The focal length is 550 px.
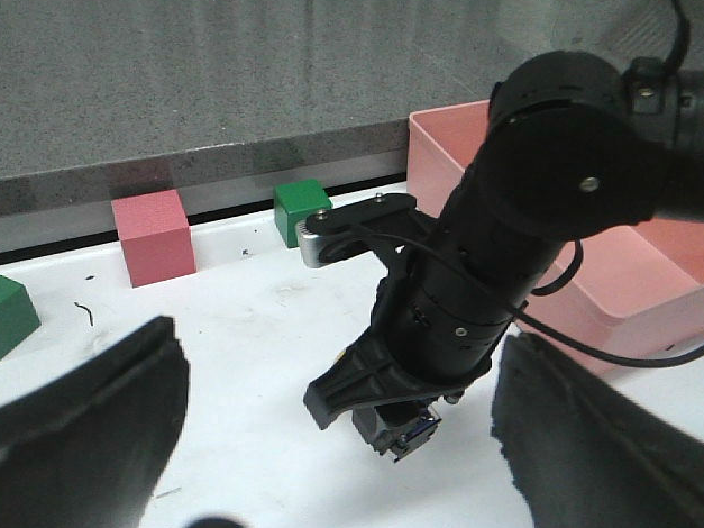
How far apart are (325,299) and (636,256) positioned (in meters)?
0.342

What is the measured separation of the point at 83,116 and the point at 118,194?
9.7 cm

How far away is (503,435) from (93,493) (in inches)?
2.79

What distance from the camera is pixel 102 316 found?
0.493m

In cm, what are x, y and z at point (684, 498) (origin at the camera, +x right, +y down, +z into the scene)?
(3.8, 2.6, 6.4)

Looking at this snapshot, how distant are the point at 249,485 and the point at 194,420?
0.223 feet

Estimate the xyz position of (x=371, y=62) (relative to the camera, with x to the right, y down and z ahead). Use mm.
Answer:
(25, -261, 703)

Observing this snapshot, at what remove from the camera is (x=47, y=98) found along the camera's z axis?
57.2 centimetres

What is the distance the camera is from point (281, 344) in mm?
485

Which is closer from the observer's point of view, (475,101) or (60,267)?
(60,267)

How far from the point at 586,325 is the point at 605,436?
0.379 m

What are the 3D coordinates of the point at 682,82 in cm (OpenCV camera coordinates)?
(11.4, -6.2, 18.8)

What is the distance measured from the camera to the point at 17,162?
19.23 inches

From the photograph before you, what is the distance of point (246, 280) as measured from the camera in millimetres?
537

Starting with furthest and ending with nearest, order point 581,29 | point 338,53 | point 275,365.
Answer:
point 581,29
point 338,53
point 275,365

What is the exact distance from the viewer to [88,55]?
65.0 cm

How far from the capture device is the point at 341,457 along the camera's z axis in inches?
16.30

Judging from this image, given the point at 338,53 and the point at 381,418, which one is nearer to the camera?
the point at 381,418

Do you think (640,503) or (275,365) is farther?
(275,365)

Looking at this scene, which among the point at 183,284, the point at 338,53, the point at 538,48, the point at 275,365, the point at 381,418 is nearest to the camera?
the point at 381,418

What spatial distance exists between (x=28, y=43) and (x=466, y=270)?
66.5 centimetres

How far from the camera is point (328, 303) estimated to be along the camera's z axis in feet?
1.718

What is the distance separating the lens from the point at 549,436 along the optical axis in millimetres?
90
